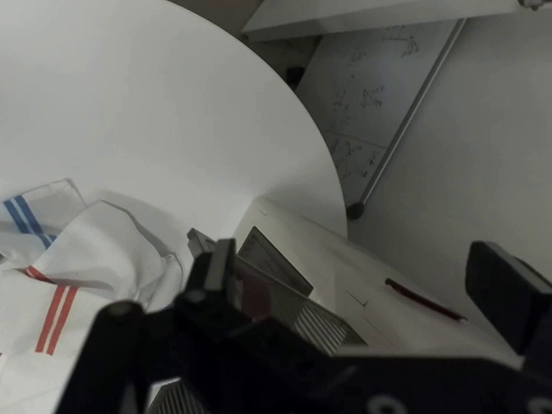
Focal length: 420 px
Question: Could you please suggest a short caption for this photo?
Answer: Robot gripper above a white table with striped cloth

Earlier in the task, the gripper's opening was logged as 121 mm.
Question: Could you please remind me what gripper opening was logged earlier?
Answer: The gripper opening logged earlier was 121 mm.

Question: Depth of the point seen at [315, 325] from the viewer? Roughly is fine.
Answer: 427 millimeters

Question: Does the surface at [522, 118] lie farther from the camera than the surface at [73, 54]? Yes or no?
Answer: yes

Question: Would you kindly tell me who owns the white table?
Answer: Sorry, the photo can't show that.

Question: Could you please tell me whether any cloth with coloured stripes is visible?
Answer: Yes, there is.

